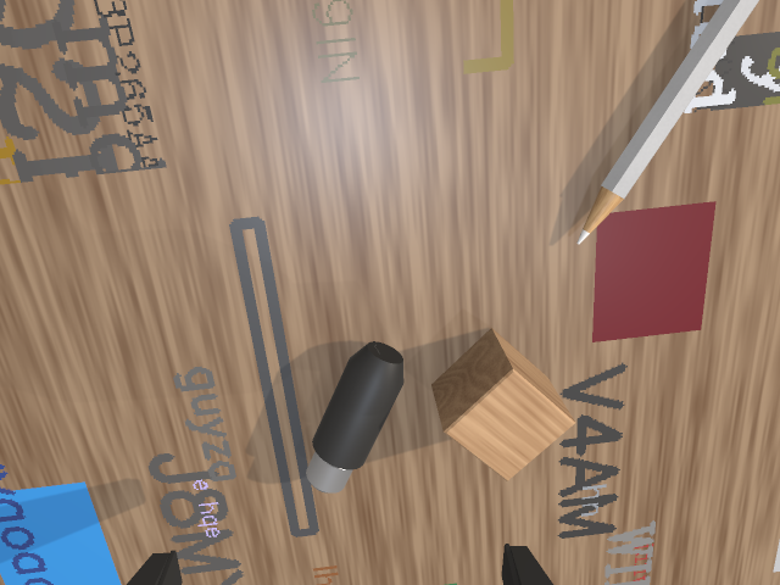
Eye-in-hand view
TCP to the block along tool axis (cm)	4.1
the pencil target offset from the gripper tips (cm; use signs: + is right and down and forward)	(+8.8, -9.3, +6.6)
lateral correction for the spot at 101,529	left
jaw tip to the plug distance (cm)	4.8
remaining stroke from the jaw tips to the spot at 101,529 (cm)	5.9
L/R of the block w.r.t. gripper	right
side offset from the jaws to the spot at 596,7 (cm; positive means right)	+6.7
